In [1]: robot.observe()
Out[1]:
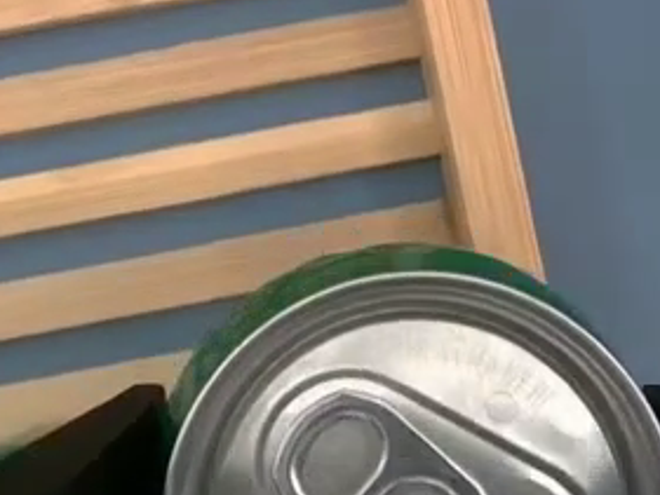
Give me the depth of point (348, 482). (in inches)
Approximately 3.6 inches.
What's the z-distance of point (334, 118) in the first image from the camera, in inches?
Approximately 7.6 inches.
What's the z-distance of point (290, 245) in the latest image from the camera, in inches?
Approximately 7.5 inches.
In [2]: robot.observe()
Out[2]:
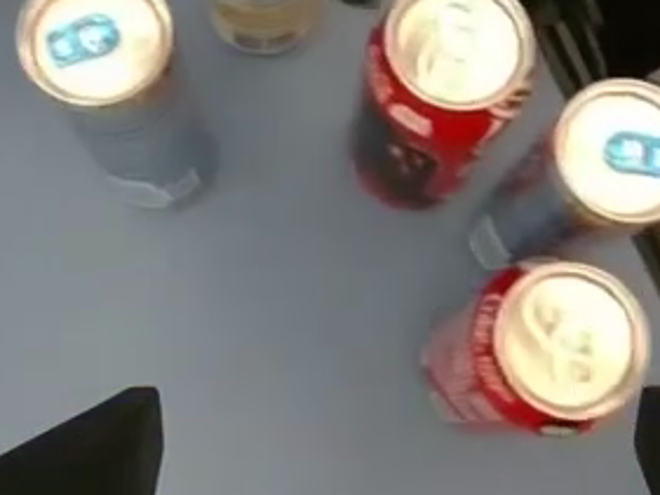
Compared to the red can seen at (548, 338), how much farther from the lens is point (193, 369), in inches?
Approximately 4.3 inches.
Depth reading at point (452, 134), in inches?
Approximately 11.5 inches.
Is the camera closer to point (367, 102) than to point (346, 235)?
Yes.
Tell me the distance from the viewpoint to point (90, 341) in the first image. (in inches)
Approximately 7.5 inches.
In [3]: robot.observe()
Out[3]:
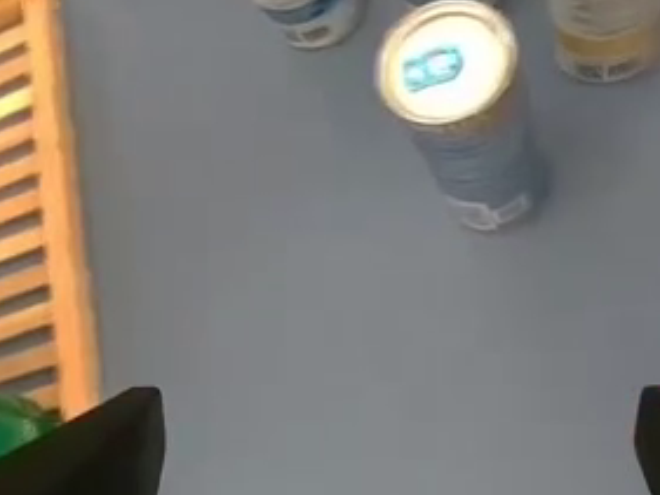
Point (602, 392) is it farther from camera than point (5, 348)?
No.
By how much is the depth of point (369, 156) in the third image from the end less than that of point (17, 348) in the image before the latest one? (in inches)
6.7 inches.
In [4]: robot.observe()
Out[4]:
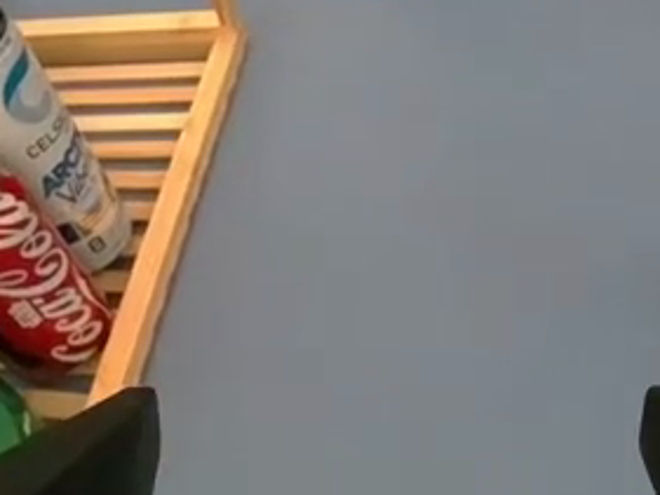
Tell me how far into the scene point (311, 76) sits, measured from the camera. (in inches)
Approximately 20.9 inches.
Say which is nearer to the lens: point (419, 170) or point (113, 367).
Point (113, 367).
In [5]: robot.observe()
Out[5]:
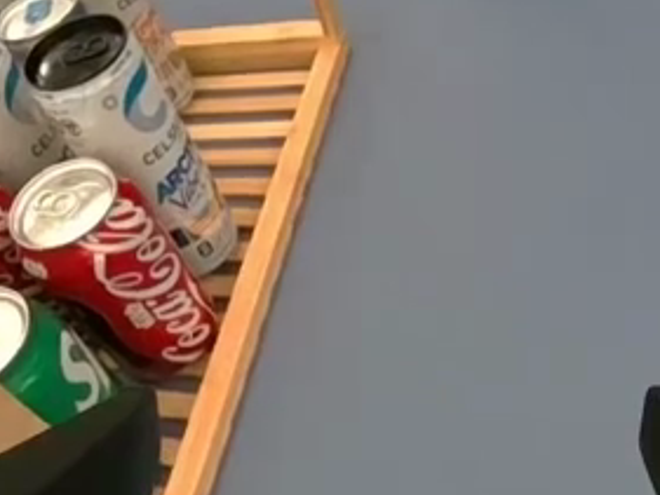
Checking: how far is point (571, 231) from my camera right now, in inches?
Approximately 16.6 inches.
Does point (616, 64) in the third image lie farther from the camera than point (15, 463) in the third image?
Yes.
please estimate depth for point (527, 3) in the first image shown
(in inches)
Approximately 8.0 inches.
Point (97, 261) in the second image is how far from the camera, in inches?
Approximately 14.7 inches.
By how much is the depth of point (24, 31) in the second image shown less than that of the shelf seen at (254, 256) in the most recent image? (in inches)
6.7 inches.
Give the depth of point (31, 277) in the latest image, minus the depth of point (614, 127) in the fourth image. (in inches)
-4.9 inches.
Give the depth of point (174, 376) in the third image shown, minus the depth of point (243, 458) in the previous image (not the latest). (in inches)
3.1 inches.
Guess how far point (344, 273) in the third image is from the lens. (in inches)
Approximately 16.6 inches.
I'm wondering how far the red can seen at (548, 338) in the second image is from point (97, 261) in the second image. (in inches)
Approximately 8.8 inches.
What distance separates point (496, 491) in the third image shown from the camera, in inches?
Approximately 14.2 inches.
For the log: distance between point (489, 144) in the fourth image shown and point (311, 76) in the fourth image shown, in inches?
Approximately 5.4 inches.
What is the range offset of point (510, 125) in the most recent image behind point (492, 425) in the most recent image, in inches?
Approximately 4.9 inches.
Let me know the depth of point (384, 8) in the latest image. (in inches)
Approximately 23.5 inches.
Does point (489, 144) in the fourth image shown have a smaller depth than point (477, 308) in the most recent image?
No.
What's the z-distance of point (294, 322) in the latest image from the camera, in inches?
Approximately 16.6 inches.
